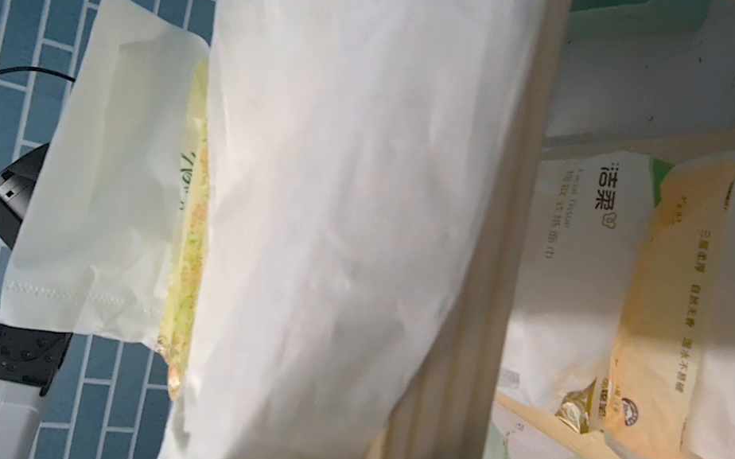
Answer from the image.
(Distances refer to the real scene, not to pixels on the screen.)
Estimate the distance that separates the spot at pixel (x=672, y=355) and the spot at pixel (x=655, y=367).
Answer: 8mm
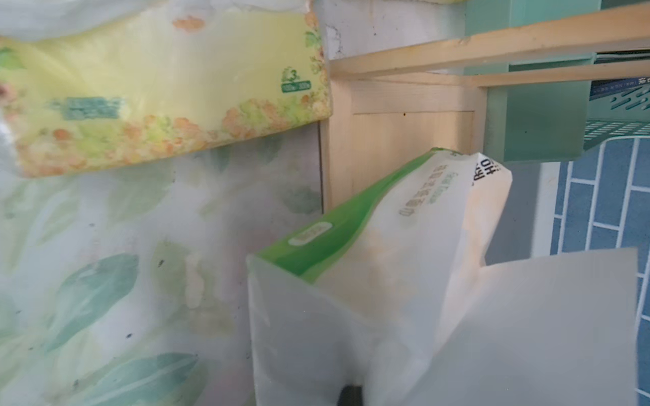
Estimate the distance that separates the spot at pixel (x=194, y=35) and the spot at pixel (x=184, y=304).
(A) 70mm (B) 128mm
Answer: (B) 128mm
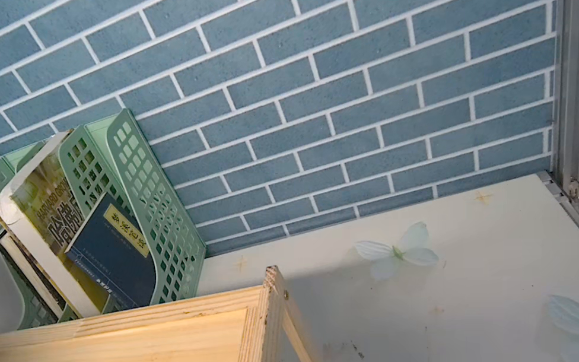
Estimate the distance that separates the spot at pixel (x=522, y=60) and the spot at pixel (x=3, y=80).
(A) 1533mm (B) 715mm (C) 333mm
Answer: (B) 715mm
